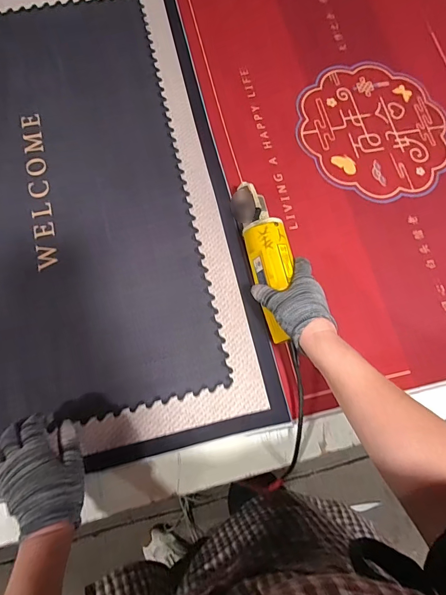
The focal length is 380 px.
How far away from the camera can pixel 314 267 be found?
0.616 meters

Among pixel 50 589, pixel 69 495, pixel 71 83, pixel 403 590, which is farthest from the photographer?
pixel 71 83

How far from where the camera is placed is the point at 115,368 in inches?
21.48

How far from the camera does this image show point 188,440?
1.770ft

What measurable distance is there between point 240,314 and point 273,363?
83 mm

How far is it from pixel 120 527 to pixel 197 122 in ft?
3.632

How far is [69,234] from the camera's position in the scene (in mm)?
590

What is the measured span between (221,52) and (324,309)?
20.69 inches

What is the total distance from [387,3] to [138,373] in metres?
0.840

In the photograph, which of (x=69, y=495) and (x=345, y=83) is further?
(x=345, y=83)

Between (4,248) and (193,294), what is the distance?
300mm

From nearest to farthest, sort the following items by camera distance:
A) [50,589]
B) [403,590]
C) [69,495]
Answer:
[403,590]
[50,589]
[69,495]

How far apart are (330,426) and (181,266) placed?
317 millimetres

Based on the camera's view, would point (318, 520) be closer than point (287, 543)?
No

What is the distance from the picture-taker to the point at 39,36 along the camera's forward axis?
2.174 ft

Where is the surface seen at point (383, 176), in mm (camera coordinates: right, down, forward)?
(275, -208, 653)

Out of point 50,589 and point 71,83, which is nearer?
point 50,589

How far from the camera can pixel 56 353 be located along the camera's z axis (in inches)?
21.45

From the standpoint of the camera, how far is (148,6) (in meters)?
0.692

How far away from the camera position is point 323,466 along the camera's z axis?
1.214m

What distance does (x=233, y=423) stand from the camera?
545 millimetres

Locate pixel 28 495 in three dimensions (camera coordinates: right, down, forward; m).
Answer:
(-0.212, 0.215, 0.425)

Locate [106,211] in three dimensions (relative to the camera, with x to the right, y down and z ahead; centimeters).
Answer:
(-18.7, -13.9, 60.4)
